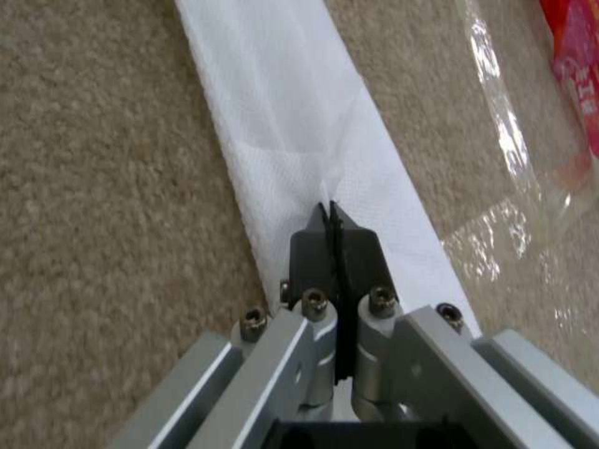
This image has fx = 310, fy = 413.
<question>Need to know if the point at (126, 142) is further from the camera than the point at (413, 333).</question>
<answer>Yes</answer>
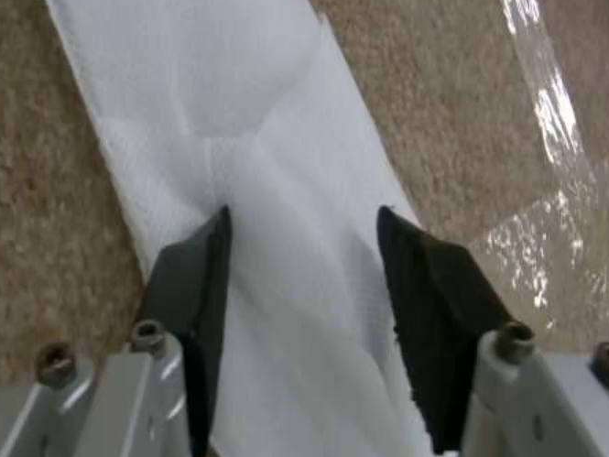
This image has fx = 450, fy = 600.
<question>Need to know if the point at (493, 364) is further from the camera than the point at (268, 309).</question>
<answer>No</answer>
